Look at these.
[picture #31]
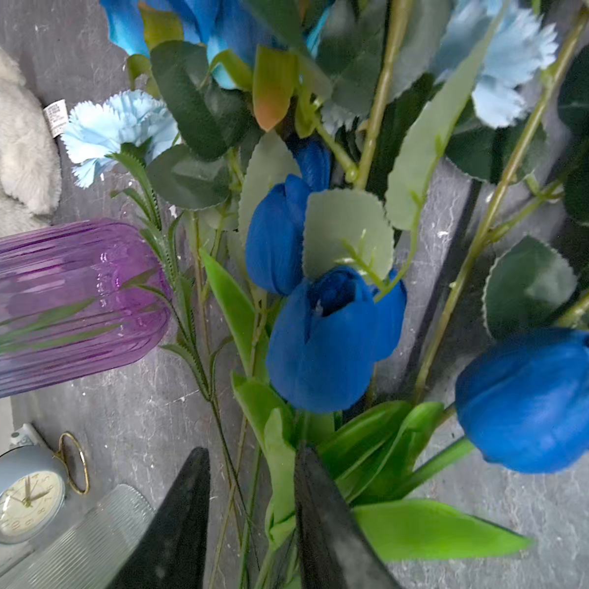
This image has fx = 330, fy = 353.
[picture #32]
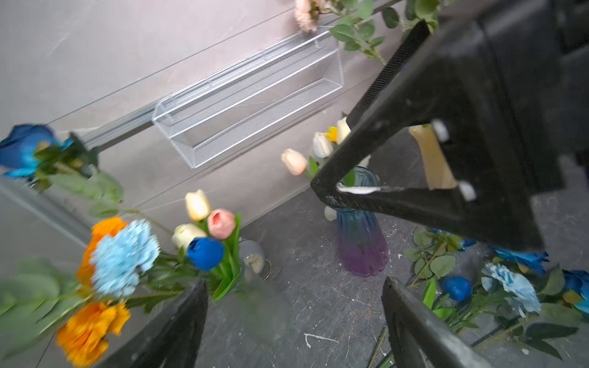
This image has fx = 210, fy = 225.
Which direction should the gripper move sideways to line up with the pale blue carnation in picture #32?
left
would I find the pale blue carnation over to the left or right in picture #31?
left
